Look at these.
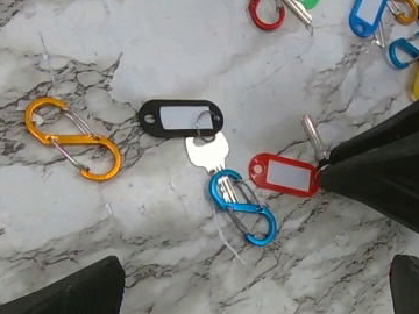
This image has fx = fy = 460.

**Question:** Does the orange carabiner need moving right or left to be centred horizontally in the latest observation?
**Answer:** Right

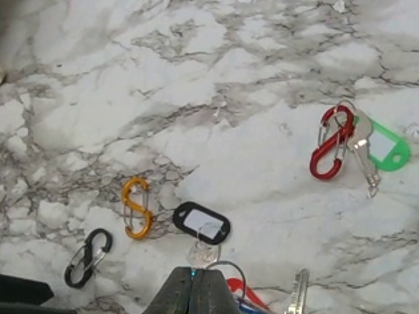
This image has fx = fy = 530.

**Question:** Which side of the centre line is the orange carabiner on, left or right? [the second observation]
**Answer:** Left

